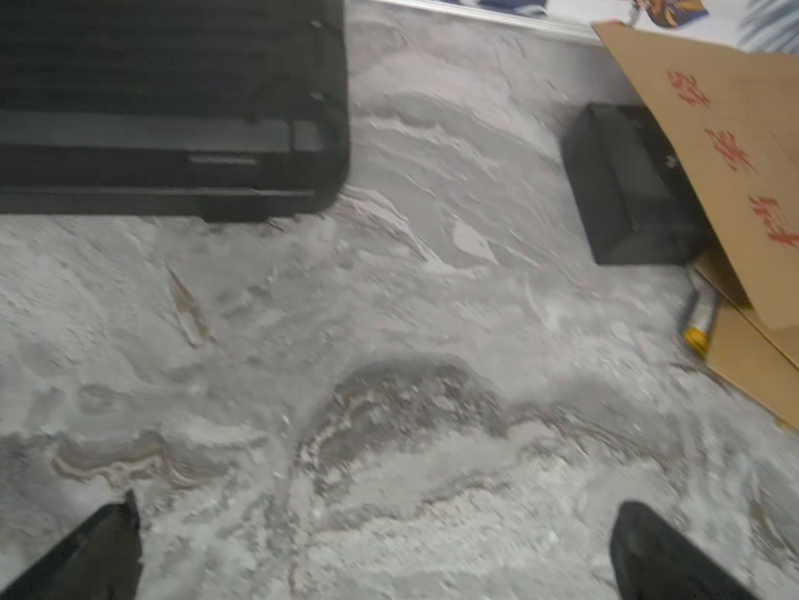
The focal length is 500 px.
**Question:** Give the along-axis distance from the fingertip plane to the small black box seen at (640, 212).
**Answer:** Approx. 23.3 cm.

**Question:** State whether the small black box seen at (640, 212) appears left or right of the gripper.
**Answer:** Looks like right.

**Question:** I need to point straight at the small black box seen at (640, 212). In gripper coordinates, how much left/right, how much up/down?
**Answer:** Shift 17.0 cm right and 3.5 cm down.

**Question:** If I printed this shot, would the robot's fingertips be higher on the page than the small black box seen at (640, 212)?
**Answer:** No.

